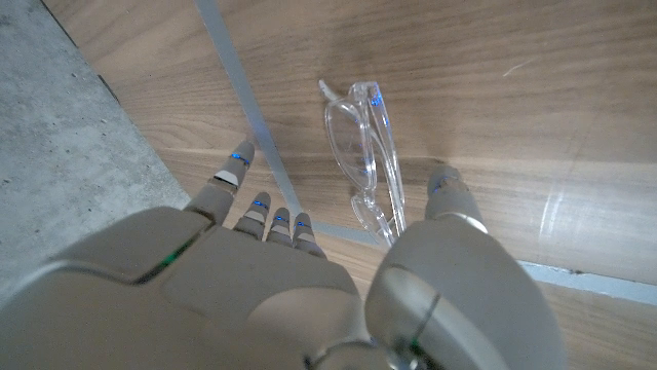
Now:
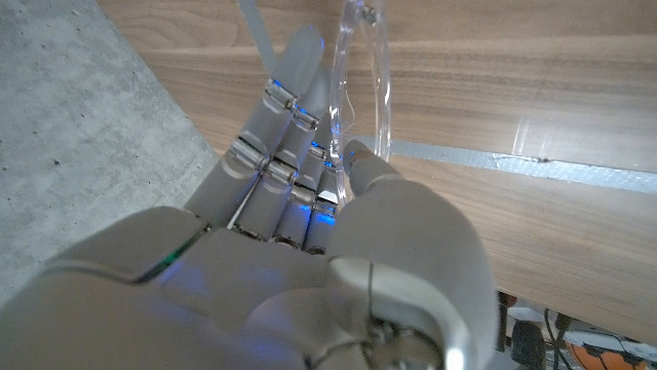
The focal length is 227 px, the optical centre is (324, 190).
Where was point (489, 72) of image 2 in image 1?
[498, 186]
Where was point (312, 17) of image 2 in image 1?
[316, 132]
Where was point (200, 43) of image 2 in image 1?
[211, 146]
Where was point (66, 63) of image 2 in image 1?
[85, 163]
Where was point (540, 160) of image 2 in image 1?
[572, 272]
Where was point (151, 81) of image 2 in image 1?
[163, 172]
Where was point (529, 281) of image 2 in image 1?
out of view
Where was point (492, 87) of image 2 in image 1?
[503, 199]
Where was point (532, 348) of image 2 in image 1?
out of view
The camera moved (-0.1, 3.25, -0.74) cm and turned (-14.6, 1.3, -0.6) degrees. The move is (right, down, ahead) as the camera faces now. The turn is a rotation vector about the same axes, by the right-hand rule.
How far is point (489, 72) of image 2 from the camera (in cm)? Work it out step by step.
Match in image 1: (498, 186)
Lens distortion: small, but non-square pixels can throw off triangulation
Estimated depth ≈ 14.5 cm
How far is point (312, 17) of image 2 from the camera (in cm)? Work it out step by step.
Match in image 1: (316, 132)
Lens distortion: small, but non-square pixels can throw off triangulation
Estimated depth ≈ 16.7 cm
